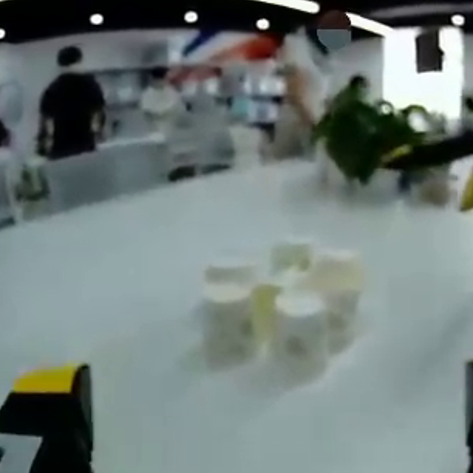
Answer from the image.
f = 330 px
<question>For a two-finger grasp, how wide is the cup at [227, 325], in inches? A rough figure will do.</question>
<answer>Approx. 2 in.</answer>
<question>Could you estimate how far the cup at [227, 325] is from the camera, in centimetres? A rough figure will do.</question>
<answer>Approx. 34 cm.</answer>
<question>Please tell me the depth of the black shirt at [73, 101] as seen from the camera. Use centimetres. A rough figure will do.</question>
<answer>Approx. 196 cm.</answer>
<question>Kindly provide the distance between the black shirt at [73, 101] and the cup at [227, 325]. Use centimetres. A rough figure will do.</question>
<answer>Approx. 237 cm.</answer>
